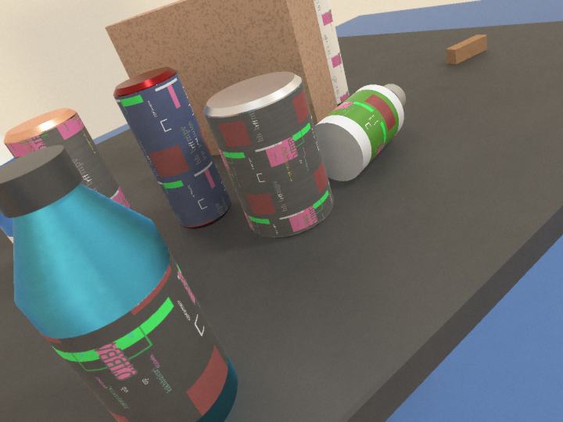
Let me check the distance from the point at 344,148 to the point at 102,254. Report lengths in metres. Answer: 0.24 m
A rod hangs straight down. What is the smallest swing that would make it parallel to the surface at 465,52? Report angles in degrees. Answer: 0°
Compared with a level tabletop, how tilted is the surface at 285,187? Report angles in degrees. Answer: 90°
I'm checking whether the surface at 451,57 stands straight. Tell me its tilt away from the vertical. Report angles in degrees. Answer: 0°
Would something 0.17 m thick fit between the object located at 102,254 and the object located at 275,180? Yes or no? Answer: No
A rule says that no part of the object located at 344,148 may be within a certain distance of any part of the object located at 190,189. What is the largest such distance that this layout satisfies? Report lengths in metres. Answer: 0.08 m
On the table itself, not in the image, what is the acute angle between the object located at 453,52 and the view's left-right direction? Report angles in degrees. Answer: 26°
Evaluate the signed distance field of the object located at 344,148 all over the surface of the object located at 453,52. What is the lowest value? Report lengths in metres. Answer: 0.17 m
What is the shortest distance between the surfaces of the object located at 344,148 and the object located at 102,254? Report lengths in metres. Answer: 0.19 m
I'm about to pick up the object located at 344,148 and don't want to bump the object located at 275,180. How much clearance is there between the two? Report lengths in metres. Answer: 0.02 m
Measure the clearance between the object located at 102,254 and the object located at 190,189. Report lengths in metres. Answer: 0.14 m
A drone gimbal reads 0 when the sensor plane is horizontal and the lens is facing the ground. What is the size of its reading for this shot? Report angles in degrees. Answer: 60°
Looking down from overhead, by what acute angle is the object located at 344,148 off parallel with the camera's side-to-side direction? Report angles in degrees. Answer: 52°
